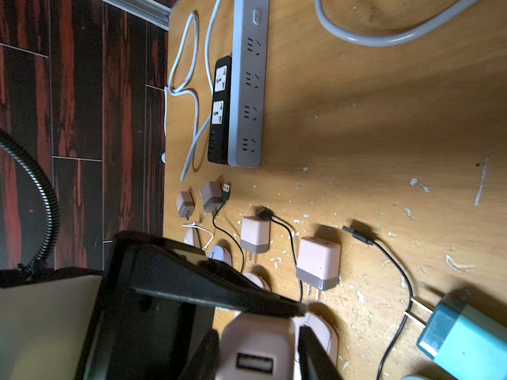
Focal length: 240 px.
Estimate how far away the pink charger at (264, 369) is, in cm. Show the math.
Physical size ~ 2.3 cm
Endpoints: (219, 365), (292, 372)
Apparent size = sqrt((292 - 219)**2 + (372 - 365)**2) = 73 px
Depth = focal length * physical size / apparent size = 240 * 2.3 / 73 = 7.6 cm
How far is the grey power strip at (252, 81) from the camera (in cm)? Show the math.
Physical size ~ 4.9 cm
Endpoints: (231, 80), (265, 82)
Apparent size = sqrt((265 - 231)**2 + (82 - 80)**2) = 34 px
Depth = focal length * physical size / apparent size = 240 * 4.9 / 34 = 34.6 cm
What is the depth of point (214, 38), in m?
0.468
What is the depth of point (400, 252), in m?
0.207
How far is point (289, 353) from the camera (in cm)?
7.6
